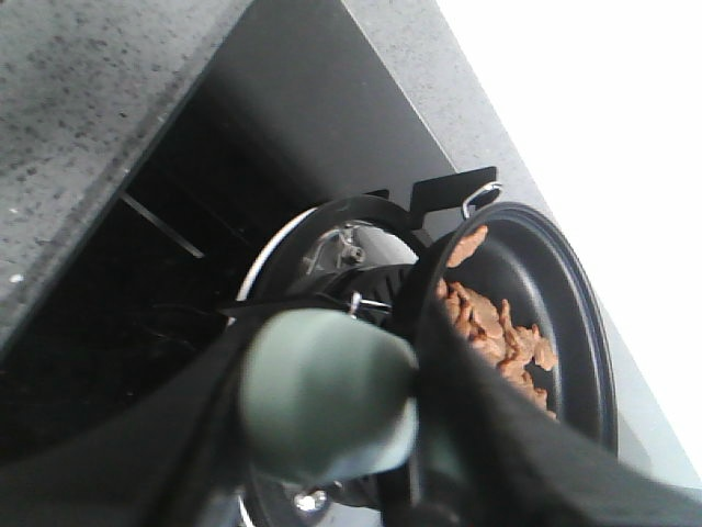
Which of these is closer to the viewer: the point at (407, 404) or the point at (341, 286)?
=> point at (407, 404)
What is the depth value of the point at (380, 358), in centimetres? Roughly is fine. Digits only.
=> 11
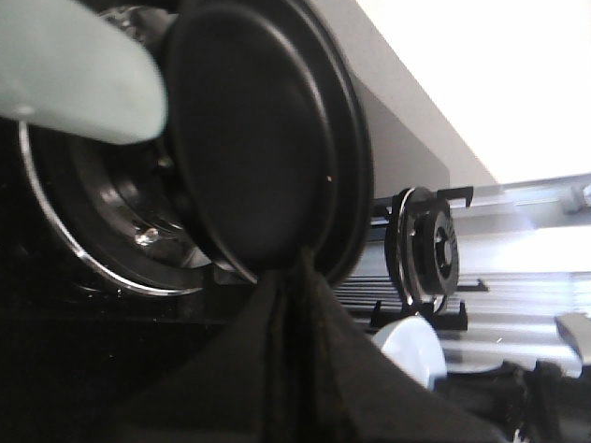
Which of these is closer to the viewer: the point at (128, 20) or the point at (364, 29)?
=> point at (128, 20)
What is the depth value of the point at (188, 82), in centimetres? Roughly is fine. Digits only.
=> 20
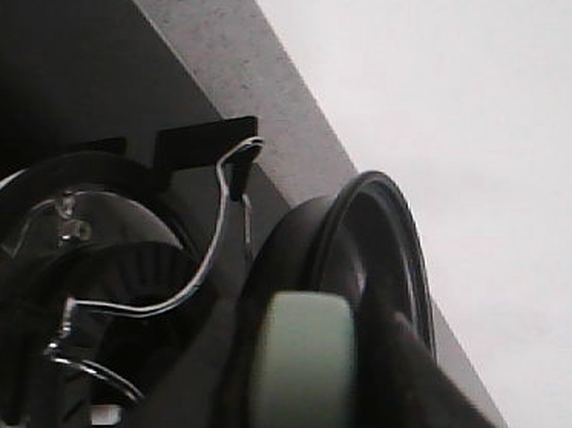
Which of these is closer to the viewer: the point at (197, 381) or the point at (376, 28)?
=> point at (197, 381)
What is the depth value of the point at (213, 52), in centimetres? Roughly is fine. Digits only.
=> 41
